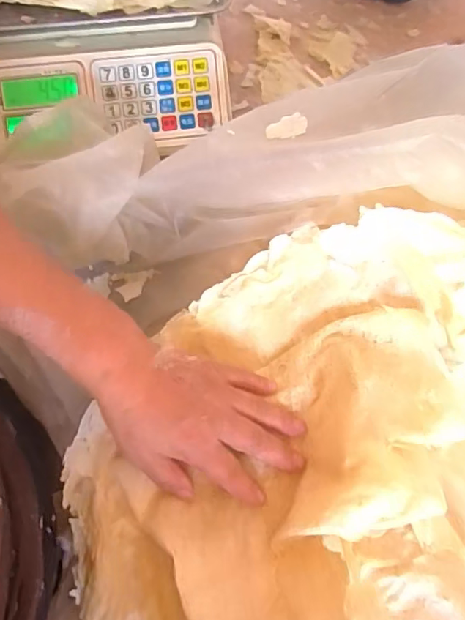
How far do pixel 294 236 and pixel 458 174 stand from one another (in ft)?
0.430

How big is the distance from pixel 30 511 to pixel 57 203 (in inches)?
8.60

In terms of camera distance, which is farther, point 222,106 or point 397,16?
point 397,16

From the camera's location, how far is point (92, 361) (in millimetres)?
335

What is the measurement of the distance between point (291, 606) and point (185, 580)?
72 mm

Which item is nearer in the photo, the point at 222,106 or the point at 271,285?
the point at 271,285

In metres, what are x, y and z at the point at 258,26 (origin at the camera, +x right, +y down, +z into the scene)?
(0.029, -0.332, 0.578)

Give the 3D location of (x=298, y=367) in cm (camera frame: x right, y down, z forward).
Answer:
(5.1, 4.2, 42.2)

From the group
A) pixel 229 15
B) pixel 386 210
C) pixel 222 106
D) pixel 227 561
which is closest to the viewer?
pixel 227 561

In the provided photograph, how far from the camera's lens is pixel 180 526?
370mm

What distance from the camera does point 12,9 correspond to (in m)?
0.456

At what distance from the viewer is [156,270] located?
1.604ft

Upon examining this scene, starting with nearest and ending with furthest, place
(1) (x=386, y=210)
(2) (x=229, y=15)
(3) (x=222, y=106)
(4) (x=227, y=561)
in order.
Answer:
1. (4) (x=227, y=561)
2. (1) (x=386, y=210)
3. (3) (x=222, y=106)
4. (2) (x=229, y=15)

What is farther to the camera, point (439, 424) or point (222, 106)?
point (222, 106)

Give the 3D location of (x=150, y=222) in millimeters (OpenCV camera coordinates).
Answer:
(-78, -85, 478)

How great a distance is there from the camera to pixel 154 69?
1.558ft

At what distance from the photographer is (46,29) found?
460 millimetres

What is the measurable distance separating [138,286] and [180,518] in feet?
0.687

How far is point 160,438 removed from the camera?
353 millimetres

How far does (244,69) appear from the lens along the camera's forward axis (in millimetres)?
575

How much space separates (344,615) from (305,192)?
28.3 centimetres

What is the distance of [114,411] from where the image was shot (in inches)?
13.65

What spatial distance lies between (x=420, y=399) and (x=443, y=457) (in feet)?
0.178
